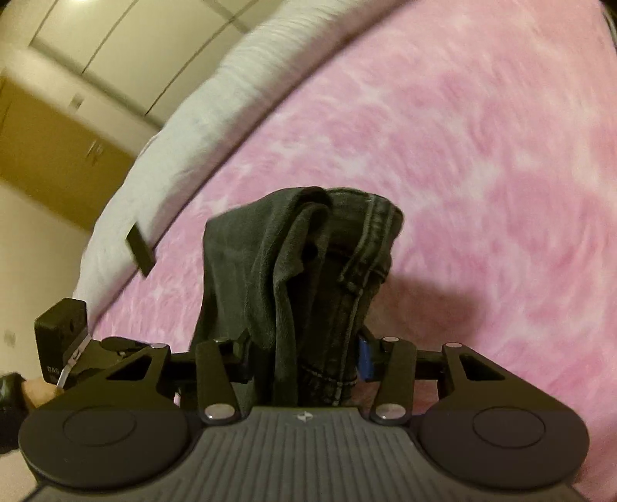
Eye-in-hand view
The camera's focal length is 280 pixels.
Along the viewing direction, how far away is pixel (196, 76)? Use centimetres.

Approx. 150 cm.

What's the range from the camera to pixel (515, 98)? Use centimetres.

Approx. 21 cm.

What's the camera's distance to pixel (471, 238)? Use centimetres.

Approx. 20 cm.

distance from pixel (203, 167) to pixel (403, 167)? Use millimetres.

Approx. 529 mm.

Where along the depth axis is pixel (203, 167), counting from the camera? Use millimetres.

Approx. 648 mm.

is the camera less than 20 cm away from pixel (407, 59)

No.

